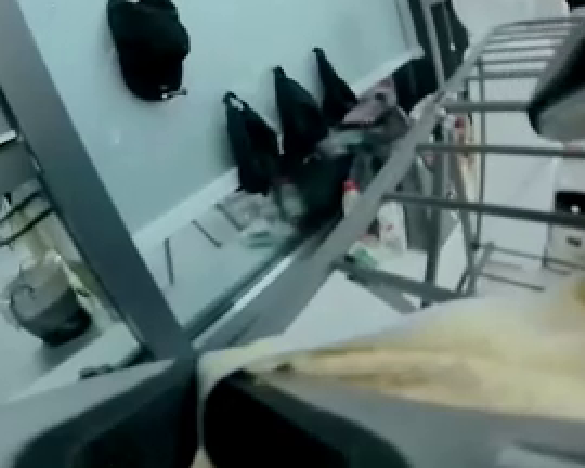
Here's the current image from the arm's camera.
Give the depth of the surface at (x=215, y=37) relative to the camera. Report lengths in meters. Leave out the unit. 0.669
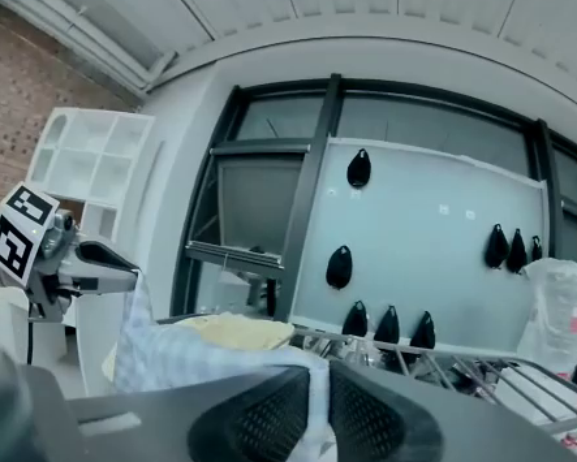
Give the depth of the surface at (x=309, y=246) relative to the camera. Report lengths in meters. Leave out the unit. 1.204
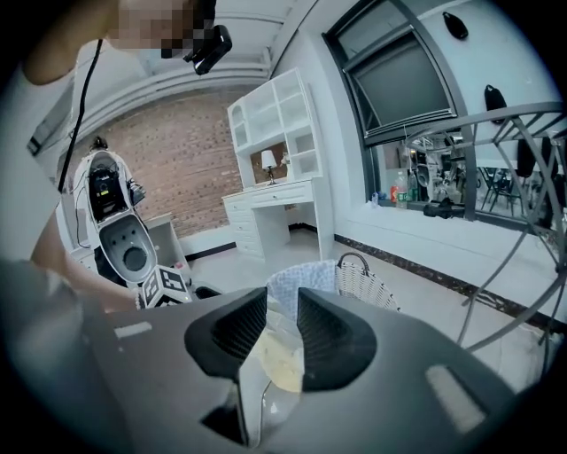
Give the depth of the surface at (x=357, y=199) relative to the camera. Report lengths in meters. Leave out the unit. 1.180
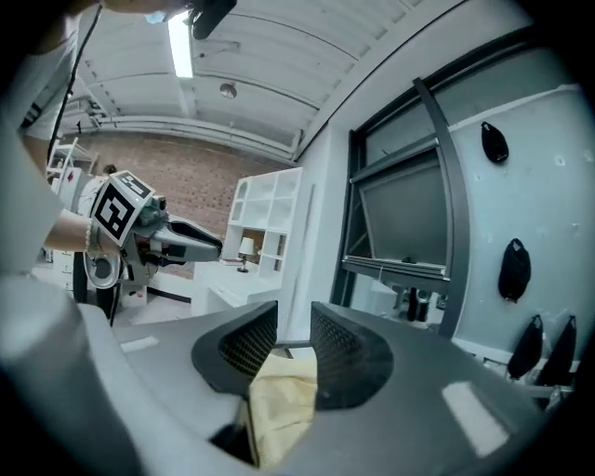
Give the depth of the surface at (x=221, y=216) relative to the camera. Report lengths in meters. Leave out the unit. 1.896
